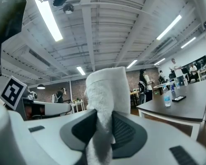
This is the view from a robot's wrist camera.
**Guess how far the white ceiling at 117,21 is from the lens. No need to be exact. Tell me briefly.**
Close to 140 cm.

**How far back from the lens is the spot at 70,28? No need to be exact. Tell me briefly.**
Roughly 136 cm from the viewpoint.

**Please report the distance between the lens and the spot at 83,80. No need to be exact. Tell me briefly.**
That's 464 cm.

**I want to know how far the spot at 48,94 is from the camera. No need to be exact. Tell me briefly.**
The depth is 415 cm.

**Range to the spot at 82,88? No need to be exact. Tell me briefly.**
454 cm from the camera.

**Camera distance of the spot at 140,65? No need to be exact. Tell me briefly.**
It's about 479 cm away.

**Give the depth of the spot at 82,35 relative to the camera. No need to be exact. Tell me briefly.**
173 cm or so.

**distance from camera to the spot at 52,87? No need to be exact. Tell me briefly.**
The camera is 429 cm from the spot at 52,87.

